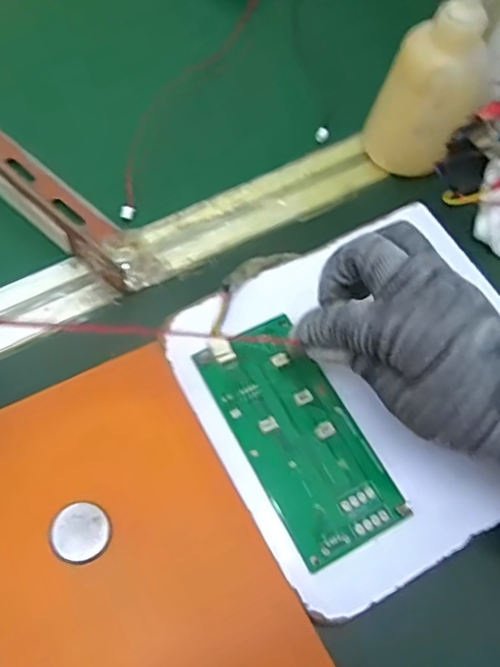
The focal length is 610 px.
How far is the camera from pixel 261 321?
376 mm

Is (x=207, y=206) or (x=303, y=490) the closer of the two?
(x=303, y=490)

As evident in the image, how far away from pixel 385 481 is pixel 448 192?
209mm

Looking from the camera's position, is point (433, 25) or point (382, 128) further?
point (382, 128)

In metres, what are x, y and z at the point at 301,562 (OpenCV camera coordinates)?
(0.026, 0.117, 0.317)

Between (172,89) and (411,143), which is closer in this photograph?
(411,143)

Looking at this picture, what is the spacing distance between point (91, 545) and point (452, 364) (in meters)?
0.194

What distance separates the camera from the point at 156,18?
0.542m

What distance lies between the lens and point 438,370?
286 millimetres

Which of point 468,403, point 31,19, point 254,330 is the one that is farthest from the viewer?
point 31,19

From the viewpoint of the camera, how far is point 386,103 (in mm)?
432

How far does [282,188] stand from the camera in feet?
1.469

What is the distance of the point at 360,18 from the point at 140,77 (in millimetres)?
204

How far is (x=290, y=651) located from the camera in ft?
0.963

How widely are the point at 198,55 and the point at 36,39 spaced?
0.141 metres

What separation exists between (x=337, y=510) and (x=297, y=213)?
0.214 metres

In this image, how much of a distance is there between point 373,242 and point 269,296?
0.096m

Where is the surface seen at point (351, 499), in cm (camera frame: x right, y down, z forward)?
(5.4, 8.9, 33.2)

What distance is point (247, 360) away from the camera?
1.180 feet

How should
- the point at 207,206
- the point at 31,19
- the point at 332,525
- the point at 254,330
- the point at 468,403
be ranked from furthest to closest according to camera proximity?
1. the point at 31,19
2. the point at 207,206
3. the point at 254,330
4. the point at 332,525
5. the point at 468,403

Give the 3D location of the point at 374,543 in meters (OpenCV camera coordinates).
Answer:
(0.064, 0.110, 0.326)

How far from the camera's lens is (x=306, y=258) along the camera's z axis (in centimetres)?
40.7

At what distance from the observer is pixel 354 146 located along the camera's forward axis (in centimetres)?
46.7
